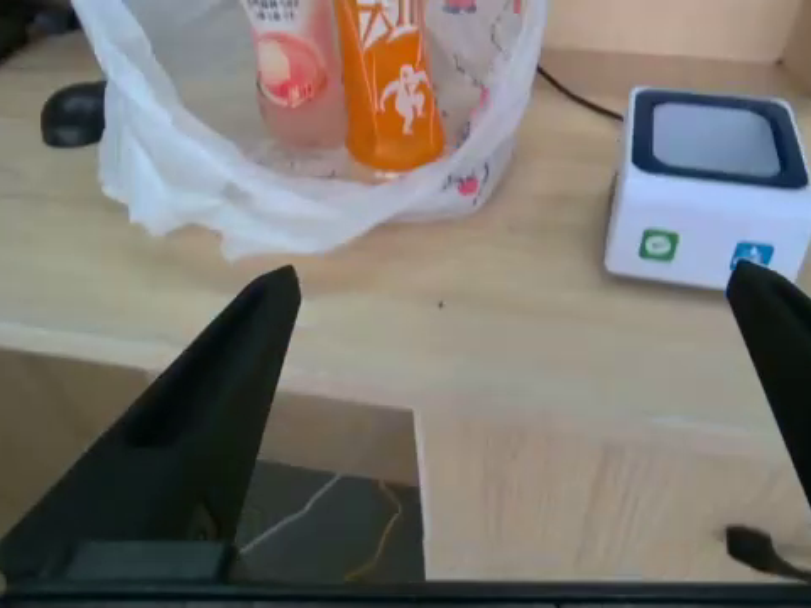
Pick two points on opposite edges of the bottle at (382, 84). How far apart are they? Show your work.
True span: about 5.4 cm
Edges: (345, 88), (431, 80)
Span in the image = sqrt((431 - 345)^2 + (88 - 80)^2) = 86 px
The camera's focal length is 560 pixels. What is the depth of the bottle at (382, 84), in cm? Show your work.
Depth = focal length * true span / span in the image = 560 * 5.4 / 86 = 35.2 cm
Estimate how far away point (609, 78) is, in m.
0.556
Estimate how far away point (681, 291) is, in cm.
31.1
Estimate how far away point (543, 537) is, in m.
0.360
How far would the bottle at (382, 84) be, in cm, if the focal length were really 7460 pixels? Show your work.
Depth = focal length * true span / span in the image = 7460 * 5.4 / 86 = 468.4 cm
